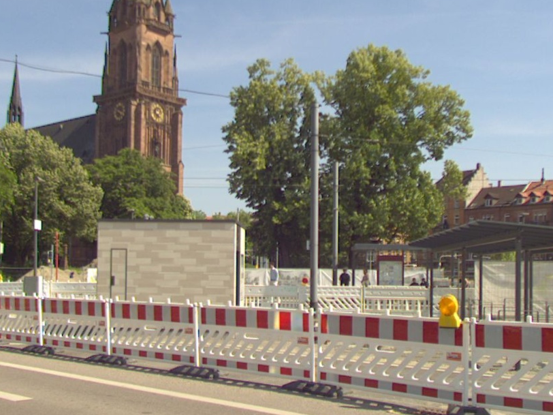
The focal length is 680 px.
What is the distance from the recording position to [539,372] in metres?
12.5

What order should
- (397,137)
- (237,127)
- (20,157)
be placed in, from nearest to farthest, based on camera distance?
1. (397,137)
2. (237,127)
3. (20,157)

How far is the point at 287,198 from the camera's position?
55.2 metres

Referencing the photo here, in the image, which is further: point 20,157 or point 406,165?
point 20,157

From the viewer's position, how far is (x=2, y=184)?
2696 inches

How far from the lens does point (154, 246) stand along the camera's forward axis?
17.6 m

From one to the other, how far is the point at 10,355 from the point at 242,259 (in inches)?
329

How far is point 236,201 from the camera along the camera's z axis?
5983cm

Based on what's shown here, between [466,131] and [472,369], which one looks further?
[466,131]

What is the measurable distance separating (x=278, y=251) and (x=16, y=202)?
28.6 m

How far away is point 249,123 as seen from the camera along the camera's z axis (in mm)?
62449

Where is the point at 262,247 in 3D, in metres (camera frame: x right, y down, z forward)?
(-1.23, 3.42, 59.03)

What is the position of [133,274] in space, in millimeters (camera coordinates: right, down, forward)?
(-3756, 1704, 17595)

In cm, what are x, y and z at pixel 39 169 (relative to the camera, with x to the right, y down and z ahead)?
(-2520, -392, 7105)

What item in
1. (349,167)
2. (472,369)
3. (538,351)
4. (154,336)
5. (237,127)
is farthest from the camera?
(237,127)

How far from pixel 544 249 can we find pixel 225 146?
47.1 m

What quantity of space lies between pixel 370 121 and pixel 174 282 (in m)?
42.7

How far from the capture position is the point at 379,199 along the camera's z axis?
5580cm

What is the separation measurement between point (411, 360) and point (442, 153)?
151ft

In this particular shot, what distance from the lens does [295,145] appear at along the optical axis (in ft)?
205

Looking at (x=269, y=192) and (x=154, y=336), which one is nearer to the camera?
(x=154, y=336)

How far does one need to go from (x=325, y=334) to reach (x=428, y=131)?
48.1 metres

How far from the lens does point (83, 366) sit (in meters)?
11.3
